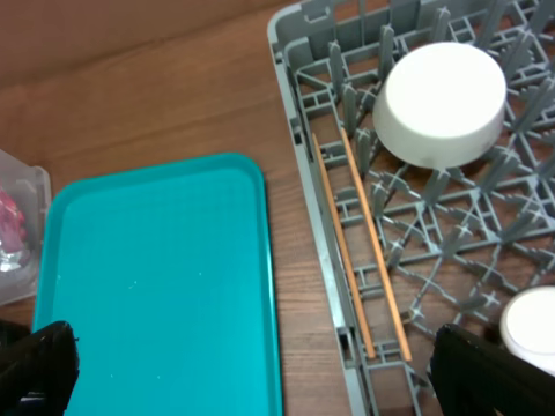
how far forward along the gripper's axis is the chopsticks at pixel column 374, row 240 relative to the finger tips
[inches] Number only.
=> 9.8
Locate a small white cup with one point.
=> column 549, row 335
